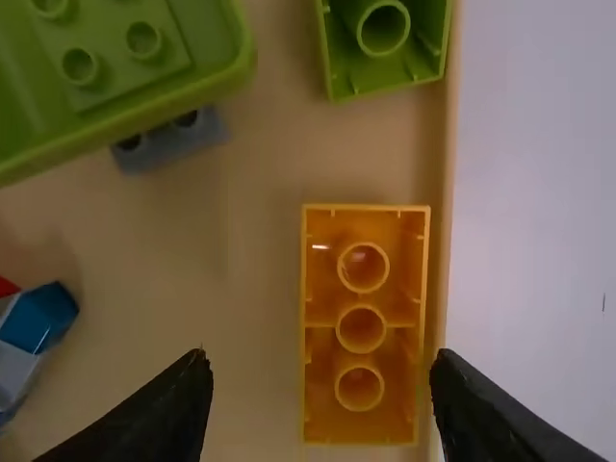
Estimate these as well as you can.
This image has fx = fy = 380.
Input: In gripper-forward terms, how far away is the orange-yellow block located at (361, 322) from the tips?
Output: 0.9 centimeters
Input: How much more forward travel do the fingers need to be level with the blue block located at (41, 316)?
Output: 1.4 centimeters
Input: Relative to my fingertips, how far to the side is the green block located at (387, 49)?
Output: right: 1.8 centimeters
Input: How far is the orange-yellow block located at (361, 322) laterally from where the fingertips are?
Output: right: 1.1 centimeters
Input: am I lined up on the blue block located at (41, 316) to within 3 centimeters
Output: no
